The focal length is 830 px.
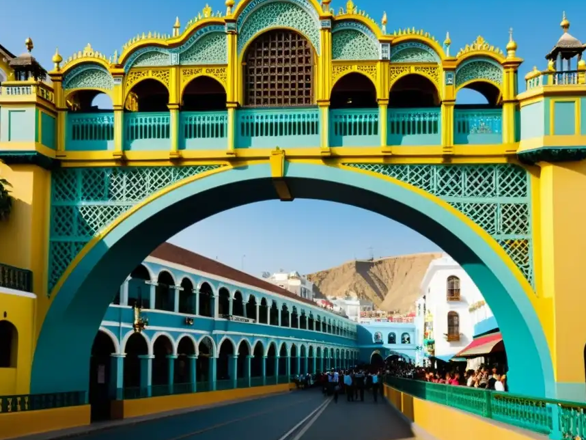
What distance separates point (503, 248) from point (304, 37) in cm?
587

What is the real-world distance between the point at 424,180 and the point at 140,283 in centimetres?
1643

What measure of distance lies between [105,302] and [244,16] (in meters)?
6.87

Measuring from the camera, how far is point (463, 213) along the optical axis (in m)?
15.7

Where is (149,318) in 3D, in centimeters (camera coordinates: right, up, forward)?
(-533, -363, 3058)

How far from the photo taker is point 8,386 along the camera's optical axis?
631 inches

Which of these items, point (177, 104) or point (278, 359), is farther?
point (278, 359)

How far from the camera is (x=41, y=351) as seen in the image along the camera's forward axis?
1664 cm

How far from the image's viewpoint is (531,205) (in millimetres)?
15701

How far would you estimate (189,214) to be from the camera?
707 inches

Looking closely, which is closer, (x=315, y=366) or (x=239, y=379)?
(x=239, y=379)

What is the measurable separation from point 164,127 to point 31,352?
5.26 metres

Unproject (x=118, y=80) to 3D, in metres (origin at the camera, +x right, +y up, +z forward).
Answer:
(-3.59, 2.86, 16.99)

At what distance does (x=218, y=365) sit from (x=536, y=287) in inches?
1151

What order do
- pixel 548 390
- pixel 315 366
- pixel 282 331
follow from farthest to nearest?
pixel 315 366
pixel 282 331
pixel 548 390

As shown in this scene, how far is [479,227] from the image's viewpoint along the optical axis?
1560 centimetres

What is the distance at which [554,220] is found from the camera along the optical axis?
15.2 metres

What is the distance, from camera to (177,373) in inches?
1429

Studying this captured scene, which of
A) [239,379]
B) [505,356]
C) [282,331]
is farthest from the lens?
[282,331]

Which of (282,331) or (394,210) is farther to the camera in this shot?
(282,331)

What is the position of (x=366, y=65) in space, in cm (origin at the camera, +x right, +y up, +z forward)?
(147, 310, 1656)

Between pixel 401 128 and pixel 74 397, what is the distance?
8973 mm

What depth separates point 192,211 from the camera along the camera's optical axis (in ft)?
58.3
